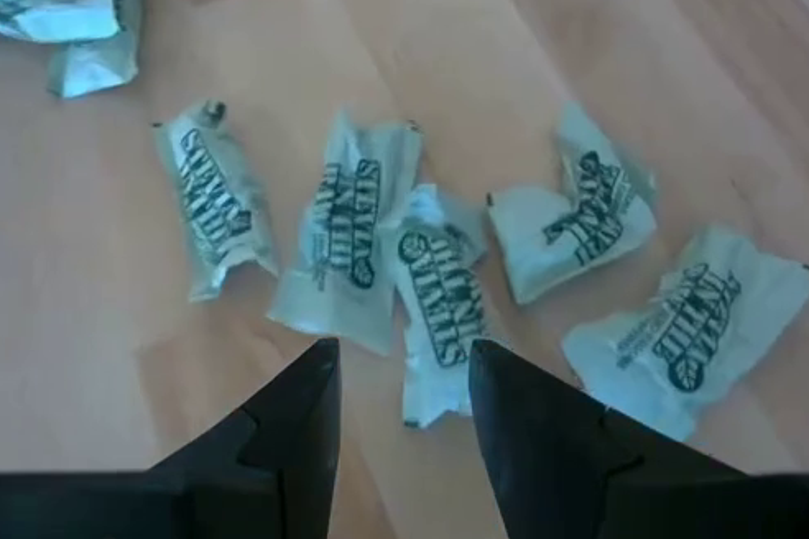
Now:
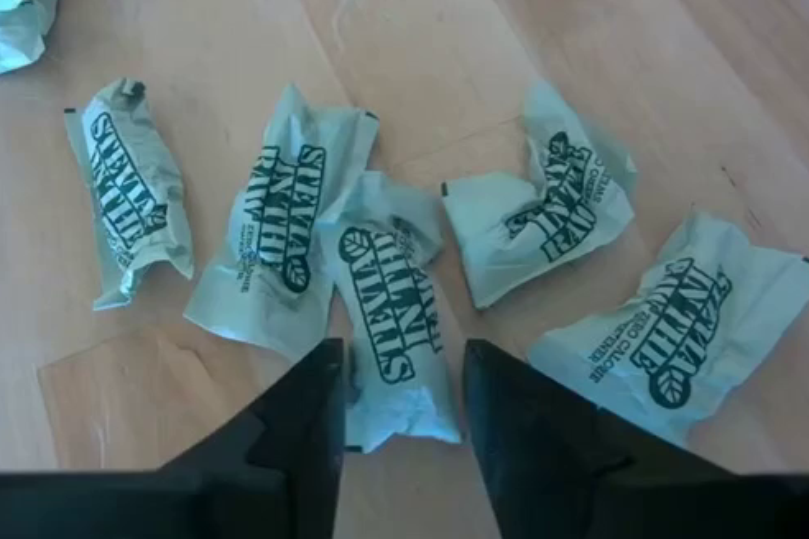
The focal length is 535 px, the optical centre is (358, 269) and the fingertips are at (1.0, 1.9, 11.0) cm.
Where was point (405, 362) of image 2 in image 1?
[458, 349]
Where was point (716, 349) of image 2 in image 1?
[726, 342]
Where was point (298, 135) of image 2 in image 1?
[355, 150]
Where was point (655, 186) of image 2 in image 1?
[674, 197]
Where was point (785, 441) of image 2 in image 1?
[786, 423]
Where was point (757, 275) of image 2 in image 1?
[762, 279]
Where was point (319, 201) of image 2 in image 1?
[378, 208]
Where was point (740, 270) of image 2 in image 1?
[748, 274]
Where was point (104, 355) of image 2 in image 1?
[195, 341]
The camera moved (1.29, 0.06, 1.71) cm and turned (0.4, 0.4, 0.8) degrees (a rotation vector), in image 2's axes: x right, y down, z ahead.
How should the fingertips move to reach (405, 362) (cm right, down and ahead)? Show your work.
In image 1: (458, 349)
Lens distortion: small
With the camera's turn undone = (458, 349) rotated by (-0.4, -0.4, -0.8) degrees = (455, 351)
Shift in x = 455 - 405 = 50 px
Pixels from centre = 455 - 358 = 97 px
Depth = (focal length * move right - pixels from centre * move ahead) / shift = (535 * 1.29 - 97 * 1.71) / 50 = (690.15 - 165.87) / 50 = 524.28 / 50 = 10.5 cm
Right of the camera = (x - centre x) * depth / focal length = (405 - 358) * 10.5 / 535 = 0.9 cm
Down from the camera = (y - centre y) * depth / focal length = (362 - 269) * 10.5 / 535 = 1.8 cm
From the fingertips = (right, down, depth) - fingertips = (0.9, 1.8, 10.5) - (1.0, 1.9, 11.0) = (-0.1, -0.1, -0.5) cm
If I closed now, would that point be between the fingertips? yes
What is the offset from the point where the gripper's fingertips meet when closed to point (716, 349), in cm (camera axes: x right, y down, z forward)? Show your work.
In image 1: (726, 342)
Lens distortion: small
With the camera's turn undone = (726, 342) rotated by (-0.4, -0.4, -0.8) degrees = (722, 340)
Shift in y = 340 - 349 = -9 px, too small to triangulate
Estimated depth: about 10.1 cm
Right of the camera = (x - centre x) * depth / focal length = (716 - 358) * 10.1 / 535 = 6.8 cm
Down from the camera = (y - centre y) * depth / focal length = (349 - 269) * 10.1 / 535 = 1.5 cm
From the fingertips = (right, down, depth) - fingertips = (6.8, 1.5, 10.1) - (1.0, 1.9, 11.0) = (5.8, -0.4, -0.9) cm
If I closed now, would that point be between the fingertips? no
